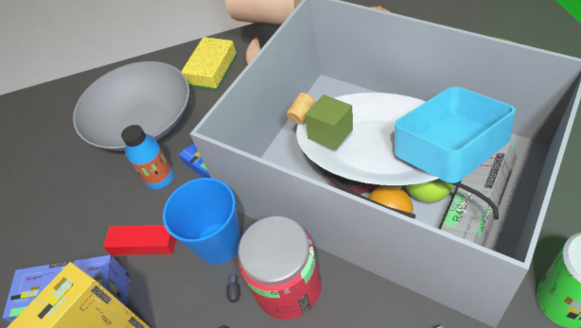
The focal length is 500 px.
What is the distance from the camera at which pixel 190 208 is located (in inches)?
26.96

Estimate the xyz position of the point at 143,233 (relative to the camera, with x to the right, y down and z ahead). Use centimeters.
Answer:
(-20.4, 9.7, 71.0)

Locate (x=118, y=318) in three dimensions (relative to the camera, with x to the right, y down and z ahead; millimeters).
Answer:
(-188, 169, 567)

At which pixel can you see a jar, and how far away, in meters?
[280,267], 0.547 meters

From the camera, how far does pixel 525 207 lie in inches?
26.33

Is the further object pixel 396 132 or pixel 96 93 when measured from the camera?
pixel 96 93

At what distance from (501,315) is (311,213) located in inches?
9.58

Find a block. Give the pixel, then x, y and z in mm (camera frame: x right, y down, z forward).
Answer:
(139, 240), at (-208, 105, 705)

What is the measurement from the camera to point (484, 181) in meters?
0.649

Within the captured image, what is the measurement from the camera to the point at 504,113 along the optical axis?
0.618 m

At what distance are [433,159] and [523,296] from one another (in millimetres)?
209

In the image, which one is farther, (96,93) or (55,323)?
(96,93)

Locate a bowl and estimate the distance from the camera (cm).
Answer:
(132, 103), 89.5 cm

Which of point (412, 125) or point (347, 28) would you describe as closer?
point (412, 125)

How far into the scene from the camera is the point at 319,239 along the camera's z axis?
66.0 cm

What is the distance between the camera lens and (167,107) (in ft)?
2.878

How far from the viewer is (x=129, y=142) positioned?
70.2cm

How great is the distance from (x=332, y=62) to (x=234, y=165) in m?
0.311

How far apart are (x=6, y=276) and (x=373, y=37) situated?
0.631 meters

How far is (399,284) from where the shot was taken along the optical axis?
0.636 metres
